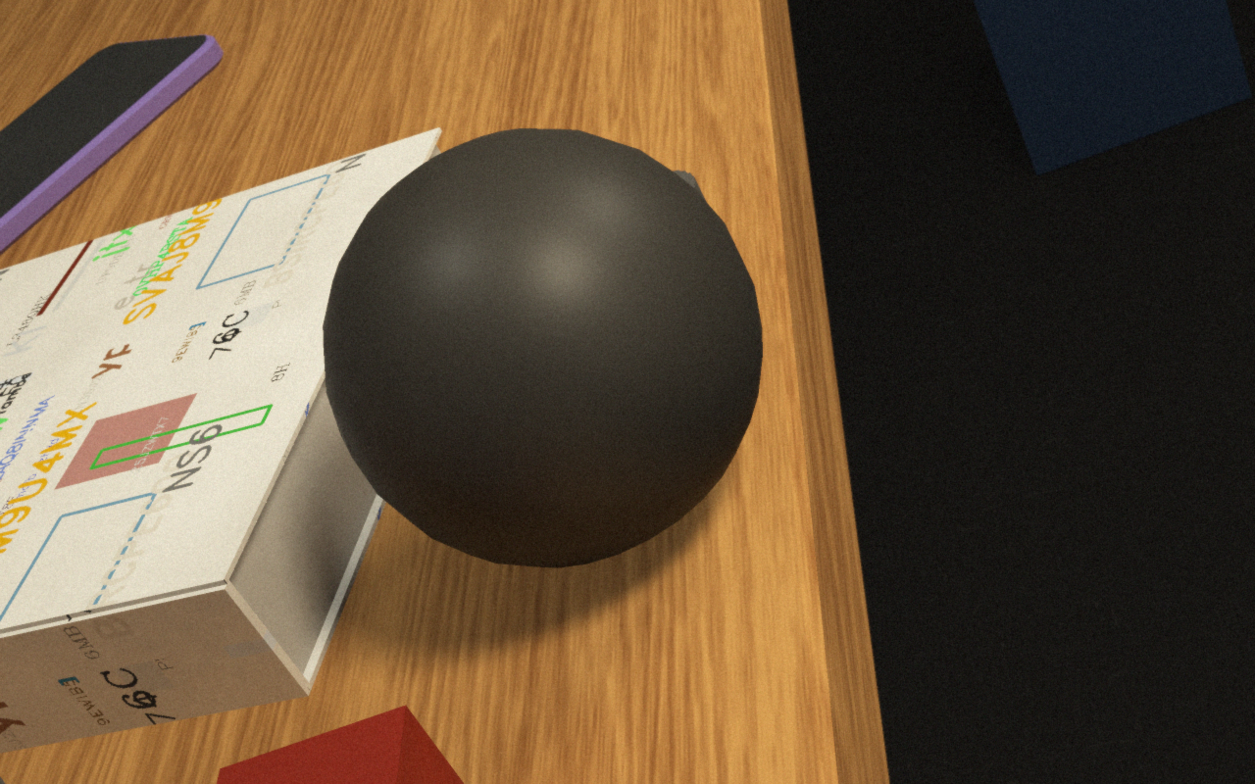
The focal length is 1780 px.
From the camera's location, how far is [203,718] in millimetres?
295

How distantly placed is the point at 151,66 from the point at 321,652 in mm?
318

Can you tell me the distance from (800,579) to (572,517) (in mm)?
35

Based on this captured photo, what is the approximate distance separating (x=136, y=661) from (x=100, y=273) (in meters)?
0.13

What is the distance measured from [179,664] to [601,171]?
0.11m

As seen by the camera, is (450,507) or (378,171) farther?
(378,171)

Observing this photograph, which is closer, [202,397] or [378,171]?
[202,397]

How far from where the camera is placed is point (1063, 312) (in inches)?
69.58

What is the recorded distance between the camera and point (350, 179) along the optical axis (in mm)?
373

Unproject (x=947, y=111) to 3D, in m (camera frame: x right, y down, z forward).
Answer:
(0.389, -0.341, 2.165)

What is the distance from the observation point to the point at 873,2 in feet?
8.14

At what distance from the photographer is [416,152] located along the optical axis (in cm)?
37.0

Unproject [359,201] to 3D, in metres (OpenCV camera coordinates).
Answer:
(-0.055, -0.039, 0.363)

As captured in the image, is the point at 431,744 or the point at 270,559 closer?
the point at 431,744

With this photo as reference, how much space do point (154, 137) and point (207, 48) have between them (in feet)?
0.13

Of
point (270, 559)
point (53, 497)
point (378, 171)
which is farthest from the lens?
point (378, 171)

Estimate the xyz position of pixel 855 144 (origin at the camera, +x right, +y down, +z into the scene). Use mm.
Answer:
(281, -305, 2199)

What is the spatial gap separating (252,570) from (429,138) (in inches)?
4.75

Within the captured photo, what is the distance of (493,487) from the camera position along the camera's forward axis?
24.6 cm

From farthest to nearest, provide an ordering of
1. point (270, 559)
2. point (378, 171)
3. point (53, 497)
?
1. point (378, 171)
2. point (53, 497)
3. point (270, 559)

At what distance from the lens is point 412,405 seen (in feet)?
0.80

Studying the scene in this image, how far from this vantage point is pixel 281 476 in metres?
0.30

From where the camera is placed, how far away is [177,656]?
28.7 cm
